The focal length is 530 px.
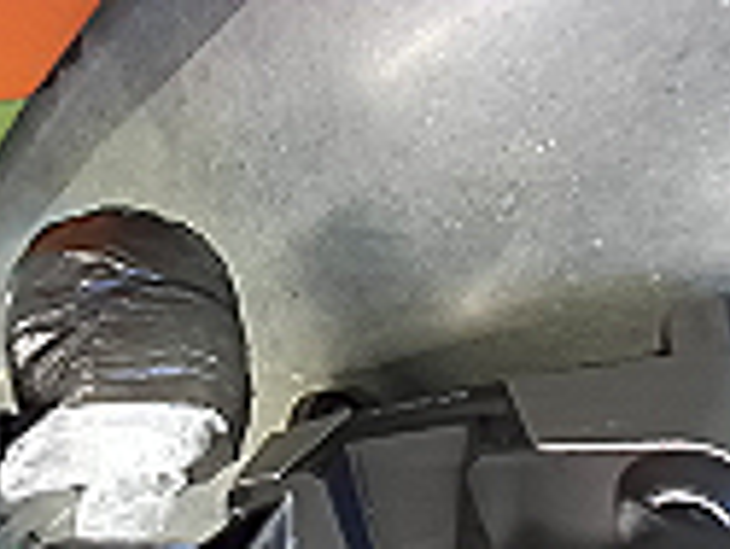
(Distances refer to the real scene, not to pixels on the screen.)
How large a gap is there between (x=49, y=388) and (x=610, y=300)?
58.9 cm

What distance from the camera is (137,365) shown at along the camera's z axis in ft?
1.560

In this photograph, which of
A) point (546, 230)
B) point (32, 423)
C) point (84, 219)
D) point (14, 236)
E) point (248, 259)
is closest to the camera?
point (32, 423)

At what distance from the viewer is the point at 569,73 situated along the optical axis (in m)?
0.570

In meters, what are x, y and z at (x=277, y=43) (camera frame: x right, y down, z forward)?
(-0.127, -0.338, 0.776)

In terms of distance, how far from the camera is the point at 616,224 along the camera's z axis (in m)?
0.587

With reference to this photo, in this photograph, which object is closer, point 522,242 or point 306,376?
point 522,242

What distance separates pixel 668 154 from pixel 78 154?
1.149 meters

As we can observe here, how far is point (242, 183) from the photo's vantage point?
0.908 metres

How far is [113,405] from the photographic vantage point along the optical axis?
0.464m

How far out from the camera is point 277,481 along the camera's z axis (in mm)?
649

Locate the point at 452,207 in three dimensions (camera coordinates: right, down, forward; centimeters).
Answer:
(11.7, -8.9, 69.6)

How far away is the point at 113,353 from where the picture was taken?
472 millimetres

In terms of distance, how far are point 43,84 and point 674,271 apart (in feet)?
4.164

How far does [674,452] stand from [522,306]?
337 millimetres

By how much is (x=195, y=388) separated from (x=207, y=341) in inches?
1.75

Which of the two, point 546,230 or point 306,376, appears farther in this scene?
point 306,376

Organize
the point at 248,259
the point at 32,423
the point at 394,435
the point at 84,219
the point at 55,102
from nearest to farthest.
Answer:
the point at 32,423 < the point at 84,219 < the point at 394,435 < the point at 248,259 < the point at 55,102

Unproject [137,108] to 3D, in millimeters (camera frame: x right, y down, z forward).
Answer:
(-428, -315, 1011)

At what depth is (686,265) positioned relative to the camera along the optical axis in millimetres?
558

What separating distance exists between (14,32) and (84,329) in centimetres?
61.3

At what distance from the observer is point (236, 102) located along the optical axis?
2.815ft

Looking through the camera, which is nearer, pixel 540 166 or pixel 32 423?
pixel 32 423
